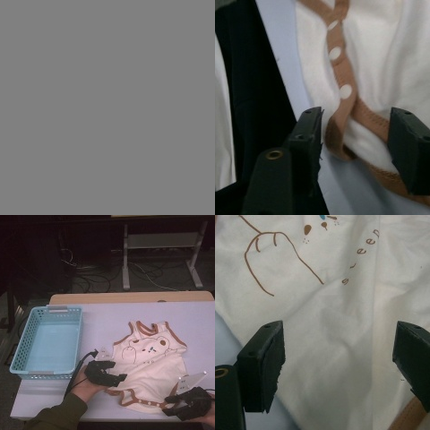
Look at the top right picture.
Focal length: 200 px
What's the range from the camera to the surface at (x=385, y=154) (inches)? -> About 3.6 in.
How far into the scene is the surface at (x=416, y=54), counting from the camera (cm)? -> 12.3 cm, roughly.
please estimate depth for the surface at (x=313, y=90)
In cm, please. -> I'd estimate 13.5 cm.
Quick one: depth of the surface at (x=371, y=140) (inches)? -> I'd say 3.7 in.
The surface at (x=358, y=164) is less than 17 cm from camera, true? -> yes
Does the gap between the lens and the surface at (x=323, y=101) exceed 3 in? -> yes
